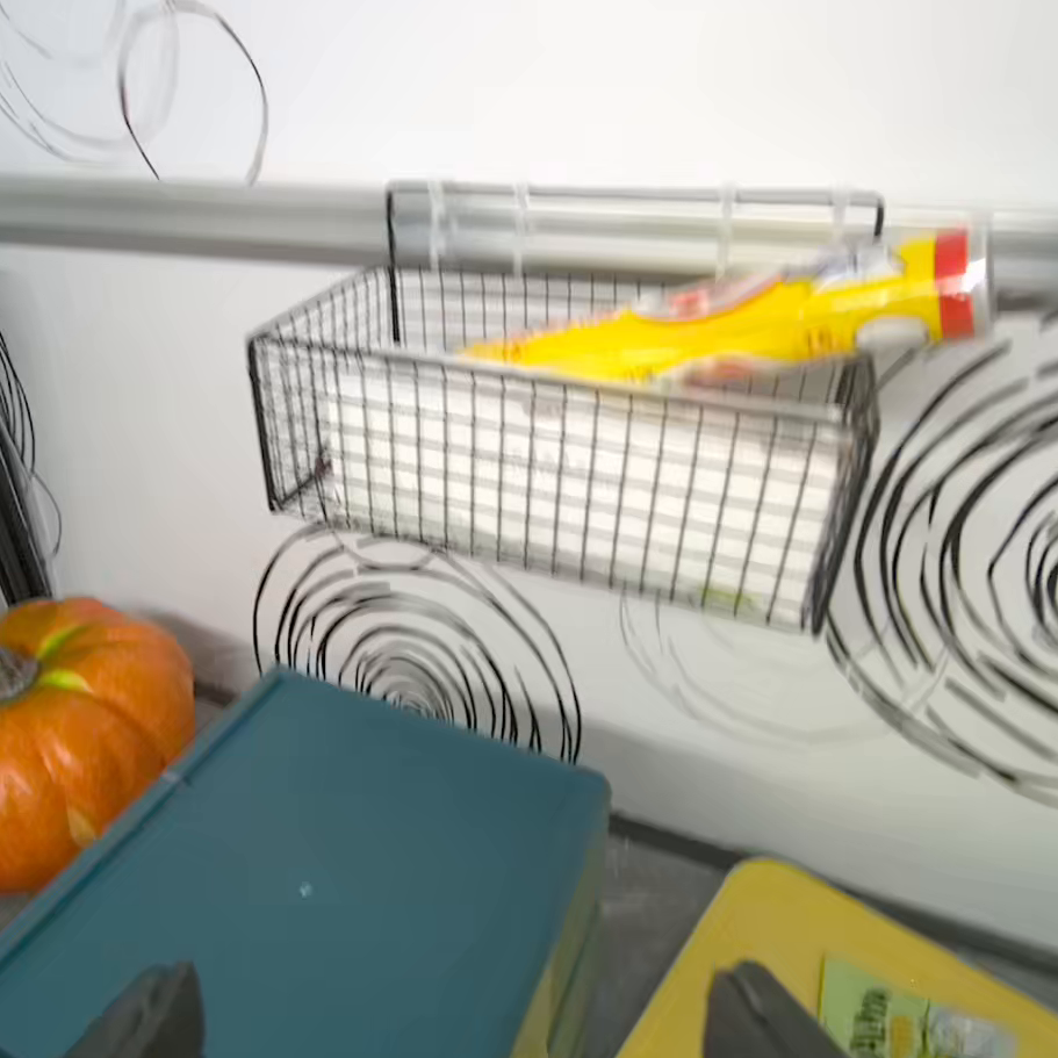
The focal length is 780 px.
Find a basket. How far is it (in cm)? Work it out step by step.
Pixel: (671, 495)
Edge pixels: (247, 345), (860, 487)
Size in the image = √((860 - 247)² + (487 - 345)²) = 629 px
True size ≈ 26.4 cm
Depth = focal length · true size / size in the image = 780 · 26.4 / 629 = 32.7 cm
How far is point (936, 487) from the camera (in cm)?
44.4
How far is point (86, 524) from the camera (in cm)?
77.2
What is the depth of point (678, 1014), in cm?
47.4
